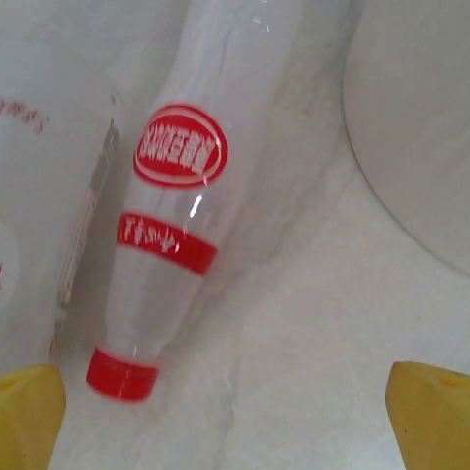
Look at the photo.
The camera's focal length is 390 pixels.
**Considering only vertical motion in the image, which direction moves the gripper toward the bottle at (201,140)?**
Up.

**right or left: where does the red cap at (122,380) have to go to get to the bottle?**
Right.

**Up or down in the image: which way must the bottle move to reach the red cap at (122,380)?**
Down.

